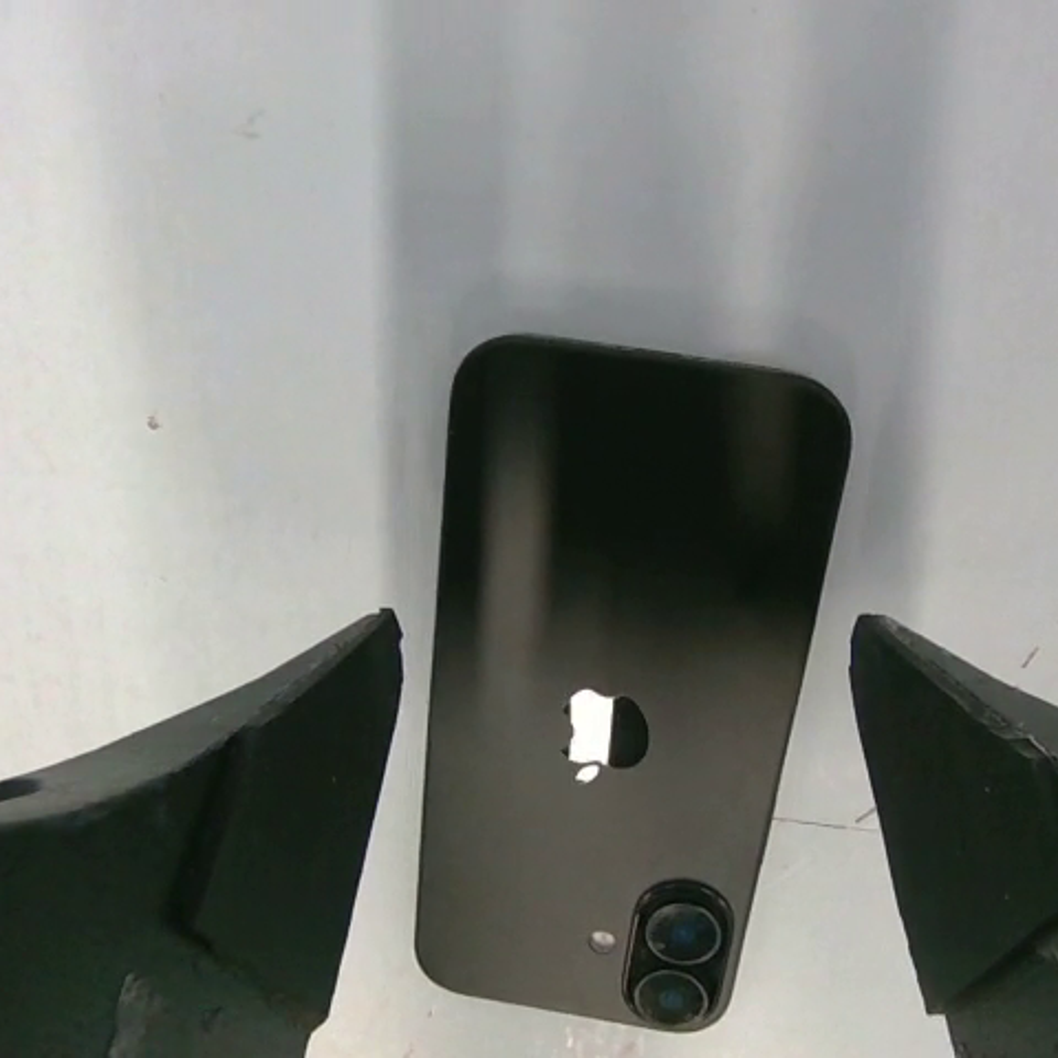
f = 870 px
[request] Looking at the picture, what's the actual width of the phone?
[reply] 7.1cm.
